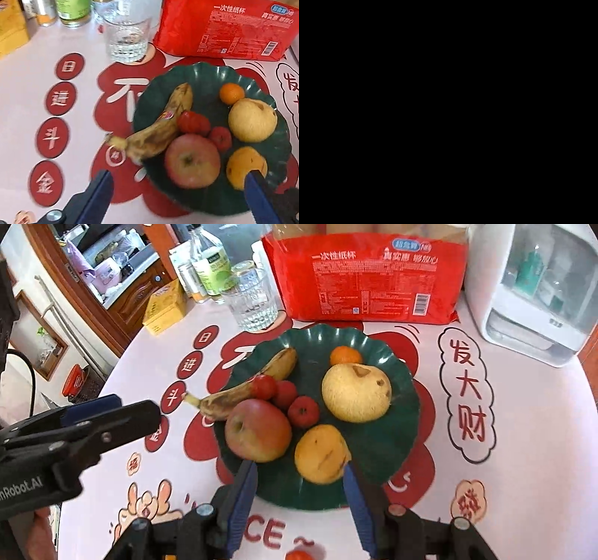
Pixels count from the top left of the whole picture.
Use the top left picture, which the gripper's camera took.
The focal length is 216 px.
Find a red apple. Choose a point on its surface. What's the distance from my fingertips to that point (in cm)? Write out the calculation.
Where the fingertips would meet: pixel (176, 173), depth ≈ 13.1 cm
Red apple: pixel (192, 160), depth ≈ 22.9 cm
Forward = object depth - fingertip depth = 22.9 - 13.1 = 9.8 cm
Right of the fingertips ≈ 1.8 cm
Down from the fingertips ≈ 1.2 cm
Straight-line distance = √(forward² + right² + down²) = √(9.8² + 1.8² + 1.2²) = 10.0 cm
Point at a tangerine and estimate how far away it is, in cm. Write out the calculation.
Pixel: (232, 93)
Edge pixels: (220, 99), (240, 86)
Apparent size = √((240 - 220)² + (99 - 86)²) = 24 px
Physical size ≈ 3.7 cm
Depth = focal length · physical size / apparent size = 216 · 3.7 / 24 = 33.3 cm
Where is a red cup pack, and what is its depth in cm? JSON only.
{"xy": [233, 27], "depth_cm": 32.4}
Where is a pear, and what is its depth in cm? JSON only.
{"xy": [251, 119], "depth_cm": 27.1}
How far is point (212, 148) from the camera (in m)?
0.241
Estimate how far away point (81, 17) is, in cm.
37.3
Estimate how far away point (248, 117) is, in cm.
27.3
